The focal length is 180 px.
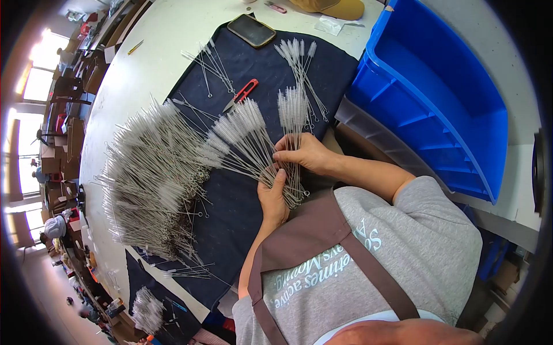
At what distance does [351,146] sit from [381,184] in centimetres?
71.6

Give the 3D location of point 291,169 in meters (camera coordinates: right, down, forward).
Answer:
(0.030, -0.005, 0.359)

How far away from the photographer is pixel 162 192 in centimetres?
35.2

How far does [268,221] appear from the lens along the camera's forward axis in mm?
349

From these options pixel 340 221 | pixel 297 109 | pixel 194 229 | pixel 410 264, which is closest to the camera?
pixel 410 264

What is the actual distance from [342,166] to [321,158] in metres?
0.04

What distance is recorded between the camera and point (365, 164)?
0.999 ft

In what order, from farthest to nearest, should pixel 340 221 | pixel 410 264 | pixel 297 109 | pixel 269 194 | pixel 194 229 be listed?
pixel 194 229, pixel 297 109, pixel 269 194, pixel 340 221, pixel 410 264

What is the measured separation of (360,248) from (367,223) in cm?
3.5

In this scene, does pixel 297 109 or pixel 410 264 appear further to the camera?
pixel 297 109

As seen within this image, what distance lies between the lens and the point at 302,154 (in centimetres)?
31.4

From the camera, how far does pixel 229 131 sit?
0.32m

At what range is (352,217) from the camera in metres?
0.23

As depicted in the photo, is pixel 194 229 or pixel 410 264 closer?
pixel 410 264

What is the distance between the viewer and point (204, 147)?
0.34 meters

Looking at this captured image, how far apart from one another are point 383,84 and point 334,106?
0.451ft

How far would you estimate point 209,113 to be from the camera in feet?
1.43

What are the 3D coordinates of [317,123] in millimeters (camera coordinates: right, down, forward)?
(96, -115, 405)

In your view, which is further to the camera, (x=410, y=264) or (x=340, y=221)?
(x=340, y=221)

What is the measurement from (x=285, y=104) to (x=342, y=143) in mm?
772

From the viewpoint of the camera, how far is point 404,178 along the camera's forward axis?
11.22 inches

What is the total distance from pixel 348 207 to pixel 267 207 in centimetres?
16.6

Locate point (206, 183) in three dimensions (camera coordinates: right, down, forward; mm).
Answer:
(-189, 30, 451)
